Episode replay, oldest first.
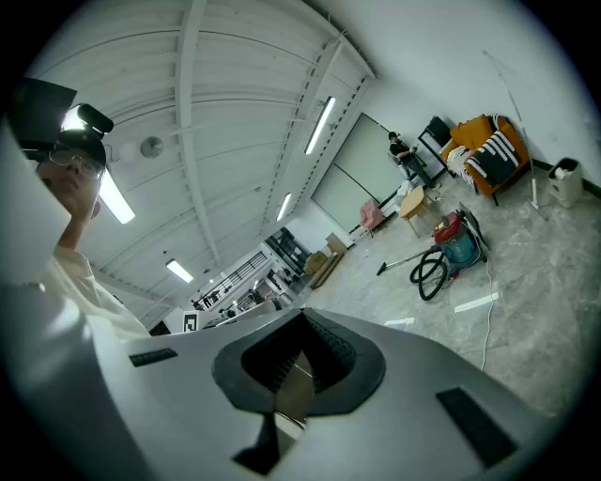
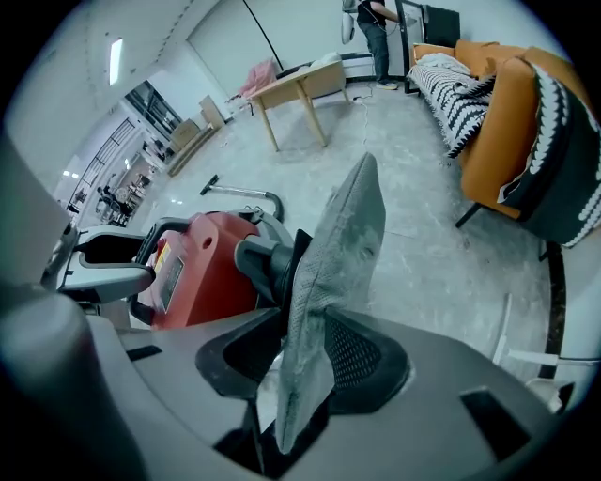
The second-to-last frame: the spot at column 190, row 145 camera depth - 3.6 ft
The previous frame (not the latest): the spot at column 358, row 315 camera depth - 5.6 ft
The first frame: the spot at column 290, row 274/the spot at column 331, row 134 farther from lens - the spot at column 290, row 274
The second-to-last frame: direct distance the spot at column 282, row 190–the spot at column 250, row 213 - 3.6 ft
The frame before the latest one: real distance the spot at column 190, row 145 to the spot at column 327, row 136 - 11.7 ft
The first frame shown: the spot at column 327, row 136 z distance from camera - 11.2 ft
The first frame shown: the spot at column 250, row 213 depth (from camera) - 11.5 ft
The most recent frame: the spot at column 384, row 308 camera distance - 1.3 ft
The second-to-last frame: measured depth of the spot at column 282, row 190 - 12.6 ft
